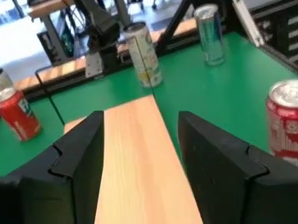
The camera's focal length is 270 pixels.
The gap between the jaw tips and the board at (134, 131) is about 39.6 cm.
